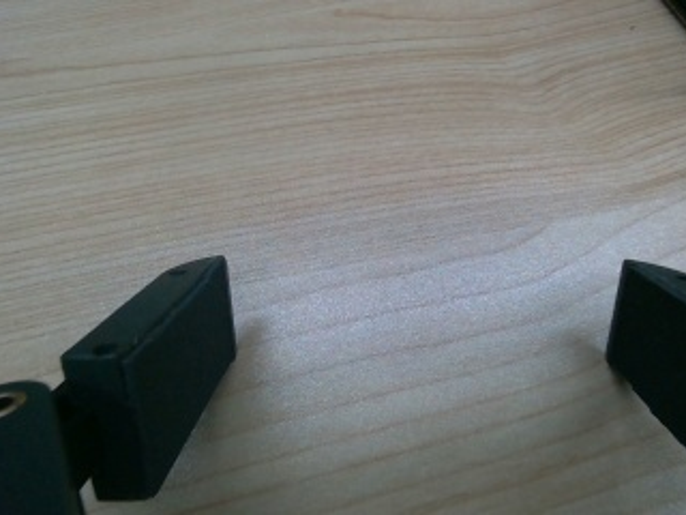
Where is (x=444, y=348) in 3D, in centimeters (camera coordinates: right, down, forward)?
(2.3, 2.0, 10.1)

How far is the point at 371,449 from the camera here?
0.305 feet

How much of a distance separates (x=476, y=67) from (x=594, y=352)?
9.2 cm

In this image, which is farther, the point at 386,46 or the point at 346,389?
the point at 386,46

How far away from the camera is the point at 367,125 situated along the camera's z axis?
0.132 metres

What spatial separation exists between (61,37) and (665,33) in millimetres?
197

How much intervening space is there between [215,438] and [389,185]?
0.072 meters

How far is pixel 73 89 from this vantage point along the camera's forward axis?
0.145 meters

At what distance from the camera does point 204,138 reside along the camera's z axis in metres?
0.133

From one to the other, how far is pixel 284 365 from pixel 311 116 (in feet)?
0.236

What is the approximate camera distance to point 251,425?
97mm

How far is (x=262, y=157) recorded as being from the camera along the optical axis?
129mm

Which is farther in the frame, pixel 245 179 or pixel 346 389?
pixel 245 179

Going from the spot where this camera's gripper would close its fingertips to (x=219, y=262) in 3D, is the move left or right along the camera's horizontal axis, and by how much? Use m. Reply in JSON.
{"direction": "left", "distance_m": 0.041}

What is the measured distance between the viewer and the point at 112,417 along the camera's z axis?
0.063 m

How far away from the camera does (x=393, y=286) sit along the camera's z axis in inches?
4.29

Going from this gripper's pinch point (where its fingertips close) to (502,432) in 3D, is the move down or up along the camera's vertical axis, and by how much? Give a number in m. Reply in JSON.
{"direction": "down", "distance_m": 0.028}

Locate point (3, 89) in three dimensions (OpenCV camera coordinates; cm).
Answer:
(-10.1, -5.0, 14.6)

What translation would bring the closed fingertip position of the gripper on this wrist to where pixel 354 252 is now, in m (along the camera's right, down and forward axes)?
(-0.015, -0.009, 0.001)

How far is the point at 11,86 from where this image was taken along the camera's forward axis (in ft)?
0.480

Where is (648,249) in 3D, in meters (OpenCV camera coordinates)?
(0.075, -0.002, 0.109)

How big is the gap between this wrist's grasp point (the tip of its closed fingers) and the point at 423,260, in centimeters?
0.7

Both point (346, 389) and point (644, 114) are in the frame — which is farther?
point (644, 114)

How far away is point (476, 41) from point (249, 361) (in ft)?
0.393

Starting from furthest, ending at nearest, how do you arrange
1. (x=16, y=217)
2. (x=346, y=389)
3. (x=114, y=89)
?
(x=114, y=89)
(x=16, y=217)
(x=346, y=389)

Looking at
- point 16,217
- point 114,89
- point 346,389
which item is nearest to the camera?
point 346,389
